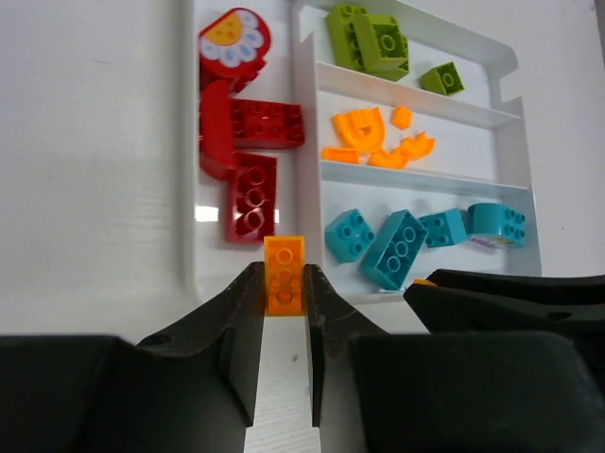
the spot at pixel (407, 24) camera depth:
14.1 inches.
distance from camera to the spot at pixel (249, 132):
10.5 inches.
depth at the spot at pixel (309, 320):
3.6 inches.
